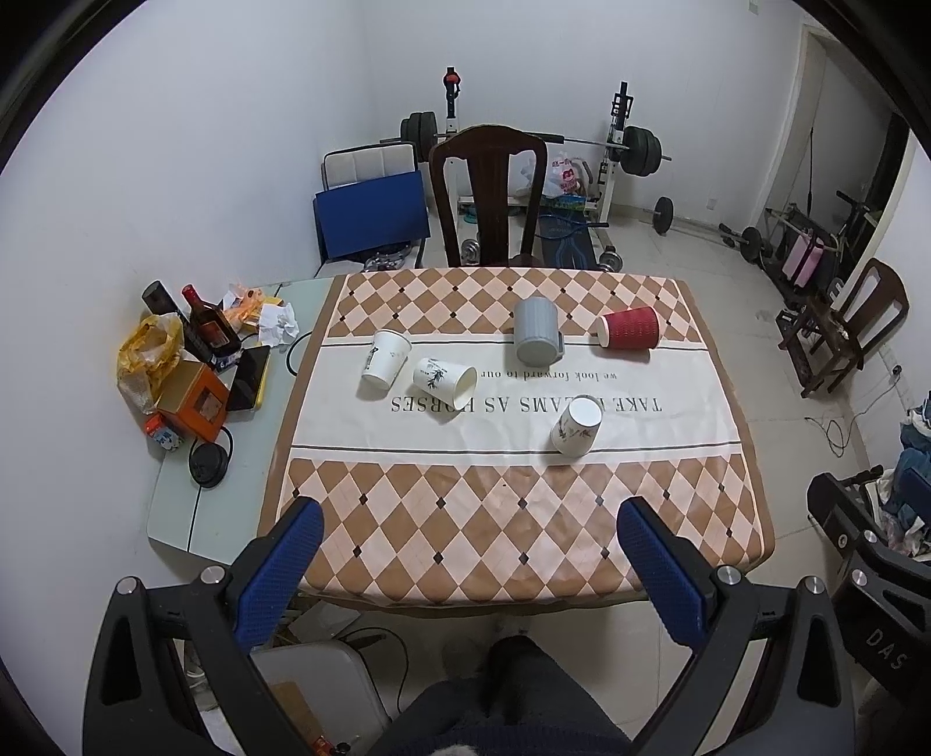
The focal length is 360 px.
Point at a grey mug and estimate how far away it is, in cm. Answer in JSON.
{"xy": [537, 330], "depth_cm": 59.9}
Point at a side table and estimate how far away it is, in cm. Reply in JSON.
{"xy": [245, 466], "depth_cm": 54.7}
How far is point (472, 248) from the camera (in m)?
1.739
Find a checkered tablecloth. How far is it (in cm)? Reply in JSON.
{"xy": [466, 524], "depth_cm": 49.4}
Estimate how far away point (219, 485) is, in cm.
52.4
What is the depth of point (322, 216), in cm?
123.8
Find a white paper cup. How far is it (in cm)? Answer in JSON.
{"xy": [576, 428], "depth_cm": 49.4}
